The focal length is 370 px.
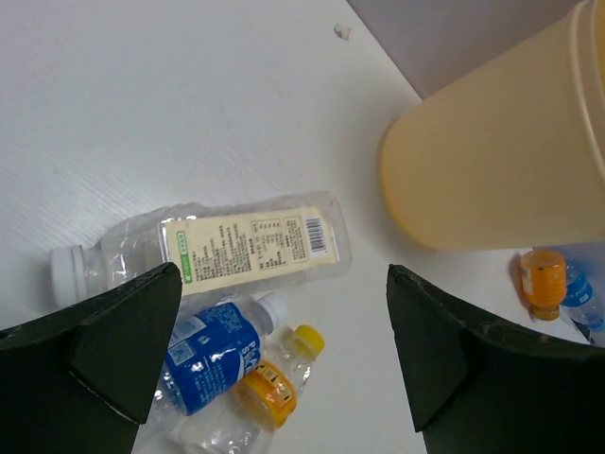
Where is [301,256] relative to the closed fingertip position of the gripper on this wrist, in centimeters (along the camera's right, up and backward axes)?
(1.0, -0.4, -15.1)

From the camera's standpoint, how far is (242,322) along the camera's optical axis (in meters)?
0.293

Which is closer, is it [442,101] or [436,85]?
[442,101]

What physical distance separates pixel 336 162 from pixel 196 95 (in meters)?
0.179

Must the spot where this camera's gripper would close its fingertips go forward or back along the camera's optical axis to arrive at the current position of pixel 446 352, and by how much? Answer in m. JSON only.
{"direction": "back", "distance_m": 0.060}

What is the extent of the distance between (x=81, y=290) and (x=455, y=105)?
0.395 meters

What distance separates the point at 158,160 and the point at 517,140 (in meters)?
0.327

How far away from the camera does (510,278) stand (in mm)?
644

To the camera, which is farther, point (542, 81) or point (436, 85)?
point (436, 85)

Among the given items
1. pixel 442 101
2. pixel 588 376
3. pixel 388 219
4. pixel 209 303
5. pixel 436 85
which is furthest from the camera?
pixel 436 85

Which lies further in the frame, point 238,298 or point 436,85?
point 436,85

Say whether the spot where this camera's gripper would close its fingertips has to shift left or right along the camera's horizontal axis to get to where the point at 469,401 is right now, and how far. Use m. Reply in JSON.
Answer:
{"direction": "right", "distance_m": 0.042}

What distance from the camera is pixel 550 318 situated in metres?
0.645

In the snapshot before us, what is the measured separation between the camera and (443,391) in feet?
0.298

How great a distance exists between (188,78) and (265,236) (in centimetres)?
18.7

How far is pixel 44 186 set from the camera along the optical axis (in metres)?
0.278

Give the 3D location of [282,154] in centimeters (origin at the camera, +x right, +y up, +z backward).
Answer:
(-1.4, 8.3, -40.8)

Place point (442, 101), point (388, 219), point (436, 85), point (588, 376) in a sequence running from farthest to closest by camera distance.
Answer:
1. point (436, 85)
2. point (388, 219)
3. point (442, 101)
4. point (588, 376)

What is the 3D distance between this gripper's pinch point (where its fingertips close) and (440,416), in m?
0.077

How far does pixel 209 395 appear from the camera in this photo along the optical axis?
0.874 feet

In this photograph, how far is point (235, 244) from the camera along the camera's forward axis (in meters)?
0.272

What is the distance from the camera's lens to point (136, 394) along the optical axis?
10.9 centimetres

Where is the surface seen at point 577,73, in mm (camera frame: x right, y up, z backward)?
(228, 127, -297)

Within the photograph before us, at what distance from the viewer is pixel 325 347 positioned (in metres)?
0.400

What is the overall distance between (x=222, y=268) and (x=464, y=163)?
27.7cm

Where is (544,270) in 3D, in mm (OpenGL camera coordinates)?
(407, -65, -602)

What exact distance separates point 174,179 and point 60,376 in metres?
0.279
